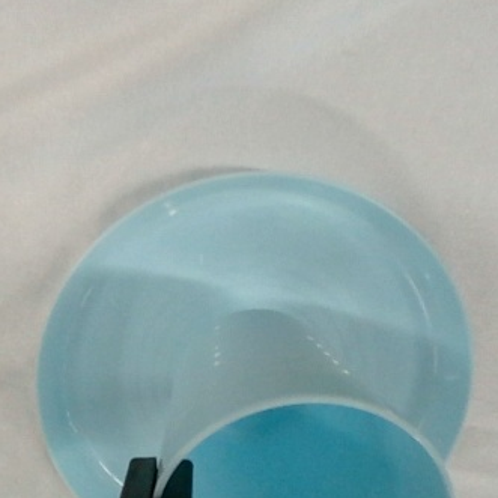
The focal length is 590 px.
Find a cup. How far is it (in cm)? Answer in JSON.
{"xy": [259, 327], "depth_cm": 23.5}
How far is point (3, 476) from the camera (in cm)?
27.8
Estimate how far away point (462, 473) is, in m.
0.290
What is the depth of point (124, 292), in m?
0.252
